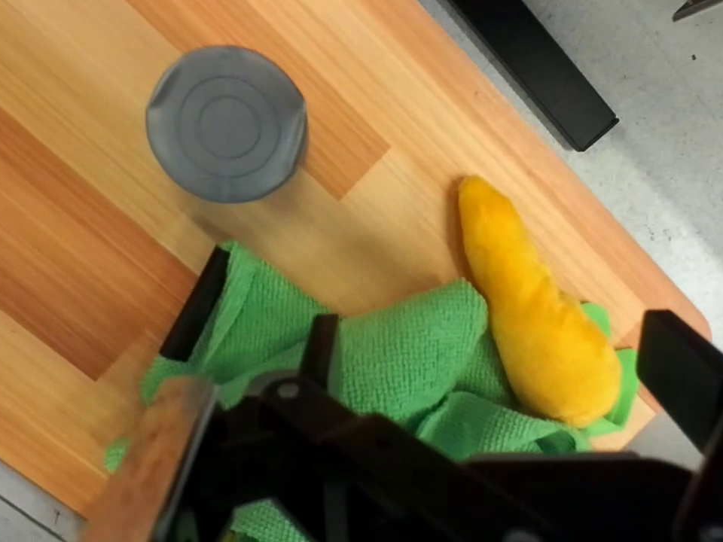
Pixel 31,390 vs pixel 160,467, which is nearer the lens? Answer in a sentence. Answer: The nearer to the camera, of pixel 31,390 and pixel 160,467, is pixel 160,467.
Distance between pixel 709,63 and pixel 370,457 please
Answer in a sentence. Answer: The distance separating pixel 709,63 and pixel 370,457 is roughly 99.6 centimeters.
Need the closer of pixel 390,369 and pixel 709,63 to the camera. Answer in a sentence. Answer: In the depth comparison of pixel 390,369 and pixel 709,63, the closer one is pixel 390,369.
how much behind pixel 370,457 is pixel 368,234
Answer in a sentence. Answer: Relative to pixel 370,457, pixel 368,234 is further back by 15.3 centimeters.
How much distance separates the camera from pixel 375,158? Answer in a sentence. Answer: Pixel 375,158 sits 23.5 centimeters from the camera.
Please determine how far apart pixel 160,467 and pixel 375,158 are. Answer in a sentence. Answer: A straight line from pixel 160,467 to pixel 375,158 would be 16.7 centimeters long.
